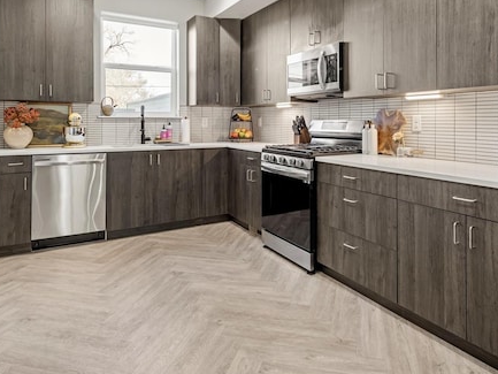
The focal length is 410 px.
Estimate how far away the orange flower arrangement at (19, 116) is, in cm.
401.6
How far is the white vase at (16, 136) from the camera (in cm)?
402.7
